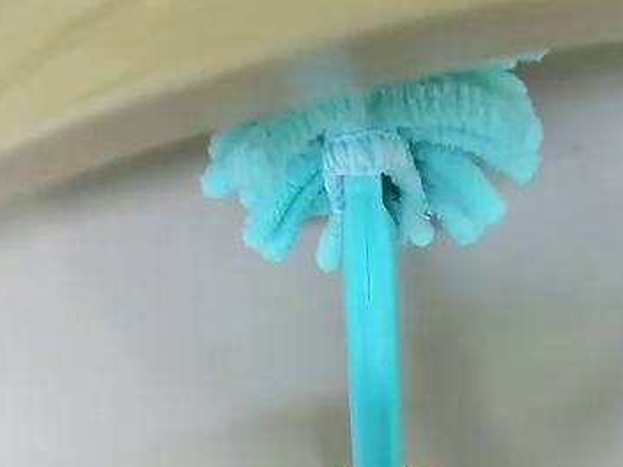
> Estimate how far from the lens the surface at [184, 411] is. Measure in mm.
Its depth is about 210 millimetres.
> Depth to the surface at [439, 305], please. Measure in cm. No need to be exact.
Its depth is about 19 centimetres.
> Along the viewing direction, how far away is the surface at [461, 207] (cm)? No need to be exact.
I'd say 13 centimetres.
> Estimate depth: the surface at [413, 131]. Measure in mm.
Its depth is about 121 millimetres.
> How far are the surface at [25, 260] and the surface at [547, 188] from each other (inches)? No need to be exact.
Close to 7 inches.
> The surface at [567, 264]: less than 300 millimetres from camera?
yes
